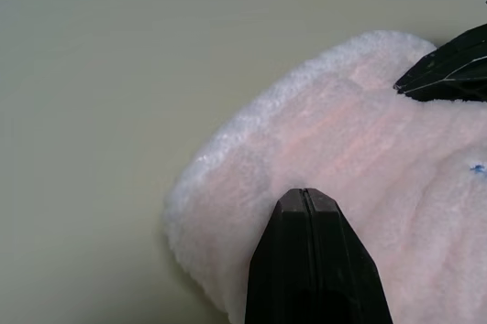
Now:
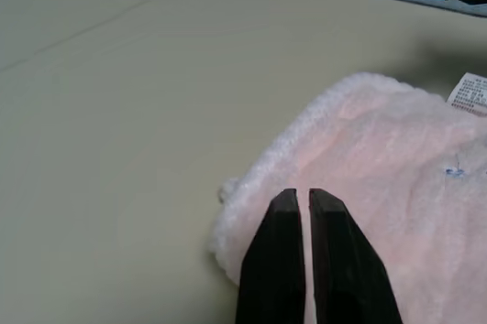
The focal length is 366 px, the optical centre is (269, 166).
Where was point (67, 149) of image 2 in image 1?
[26, 84]
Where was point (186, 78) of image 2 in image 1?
[181, 13]
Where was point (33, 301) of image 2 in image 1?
out of view
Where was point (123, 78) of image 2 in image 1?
[107, 7]
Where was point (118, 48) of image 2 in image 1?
out of view
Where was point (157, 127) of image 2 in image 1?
[137, 68]
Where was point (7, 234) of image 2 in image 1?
out of view
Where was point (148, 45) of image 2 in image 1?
out of view
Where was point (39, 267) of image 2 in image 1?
out of view
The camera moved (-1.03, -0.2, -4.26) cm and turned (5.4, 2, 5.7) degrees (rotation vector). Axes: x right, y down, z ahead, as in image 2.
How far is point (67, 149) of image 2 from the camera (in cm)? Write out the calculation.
Same point in image 1: (26, 84)
Lens distortion: small
Corrected for the turn = (26, 84) rotated by (-5.4, -2, -5.7) degrees = (5, 143)
Disparity in x = 5 - 67 = -62 px
Pixels from centre = 5 - 269 = -264 px
Depth = (focal length * move right - pixels from centre * move ahead) / disparity = (366 * (-1.03) - (-264) * (-4.26)) / (-62) = (-376.98 - 1124.64) / (-62) = -1501.62 / (-62) = 24.2 cm
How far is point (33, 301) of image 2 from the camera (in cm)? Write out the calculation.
Same point in image 1: out of view, so can't triangulate
Estimated depth ~ 17.5 cm
